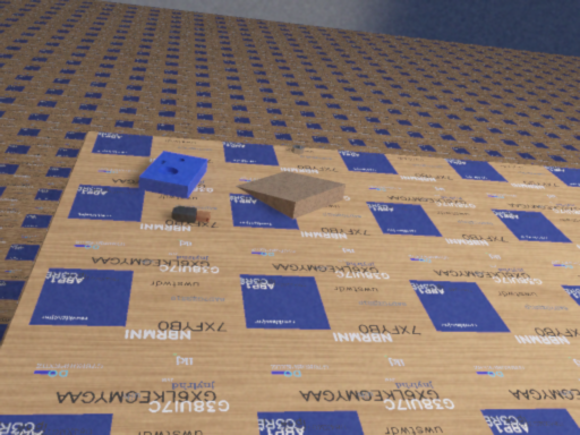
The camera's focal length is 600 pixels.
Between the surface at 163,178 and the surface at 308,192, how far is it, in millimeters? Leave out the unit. 173
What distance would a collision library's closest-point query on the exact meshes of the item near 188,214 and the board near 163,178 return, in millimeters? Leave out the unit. 40
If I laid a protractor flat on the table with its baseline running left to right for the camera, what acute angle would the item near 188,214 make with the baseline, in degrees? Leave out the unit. 2
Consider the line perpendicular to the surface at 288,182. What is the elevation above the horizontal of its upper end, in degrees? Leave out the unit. 77
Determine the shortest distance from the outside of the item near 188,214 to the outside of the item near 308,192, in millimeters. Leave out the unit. 83
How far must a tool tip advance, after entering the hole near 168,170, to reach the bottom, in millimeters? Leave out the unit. 7
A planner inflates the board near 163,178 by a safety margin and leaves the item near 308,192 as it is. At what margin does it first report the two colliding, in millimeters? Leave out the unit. 45
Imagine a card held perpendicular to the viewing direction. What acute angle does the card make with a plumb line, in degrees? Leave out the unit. 28
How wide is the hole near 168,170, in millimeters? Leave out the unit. 24
